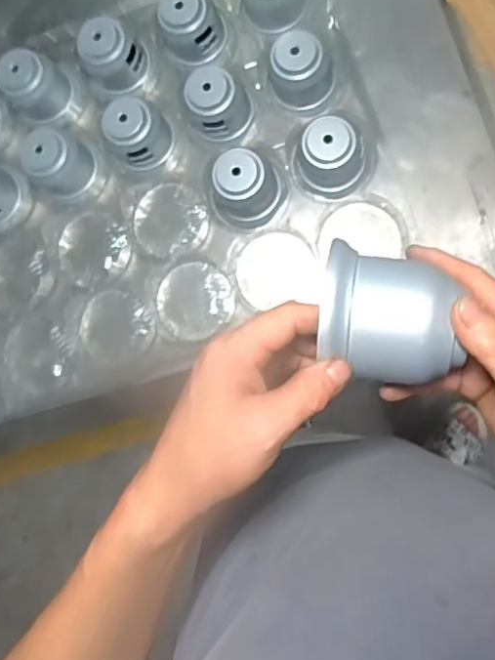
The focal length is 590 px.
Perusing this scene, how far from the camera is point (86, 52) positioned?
26.70 inches

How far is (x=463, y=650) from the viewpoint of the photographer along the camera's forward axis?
290 mm

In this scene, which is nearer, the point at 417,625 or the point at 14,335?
the point at 417,625

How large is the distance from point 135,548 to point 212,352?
114 millimetres

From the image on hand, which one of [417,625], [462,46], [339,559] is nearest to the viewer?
[417,625]

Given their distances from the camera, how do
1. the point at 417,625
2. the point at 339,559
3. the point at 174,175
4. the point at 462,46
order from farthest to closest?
the point at 174,175, the point at 462,46, the point at 339,559, the point at 417,625

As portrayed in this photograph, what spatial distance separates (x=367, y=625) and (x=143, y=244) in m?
0.548

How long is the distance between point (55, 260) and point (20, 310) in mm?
77

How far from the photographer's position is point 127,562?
13.06 inches

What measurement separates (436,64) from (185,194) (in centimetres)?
35.2

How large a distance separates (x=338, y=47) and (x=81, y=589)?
624 millimetres

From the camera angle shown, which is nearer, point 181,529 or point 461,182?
point 181,529

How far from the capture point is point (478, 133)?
668mm

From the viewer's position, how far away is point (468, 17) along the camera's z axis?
2.099ft

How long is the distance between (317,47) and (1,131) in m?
0.439

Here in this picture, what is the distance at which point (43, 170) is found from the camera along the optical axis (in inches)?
27.26

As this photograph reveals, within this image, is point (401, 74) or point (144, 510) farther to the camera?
point (401, 74)

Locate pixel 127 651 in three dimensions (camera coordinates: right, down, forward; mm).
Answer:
(-70, 187, 365)

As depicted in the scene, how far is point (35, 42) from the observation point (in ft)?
2.494

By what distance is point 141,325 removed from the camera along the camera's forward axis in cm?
72.7

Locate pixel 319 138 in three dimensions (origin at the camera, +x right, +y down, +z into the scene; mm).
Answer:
(79, -211, 620)

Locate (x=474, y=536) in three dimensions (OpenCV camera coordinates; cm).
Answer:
(14.1, 12.6, 36.8)

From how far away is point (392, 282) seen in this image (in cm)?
32.9
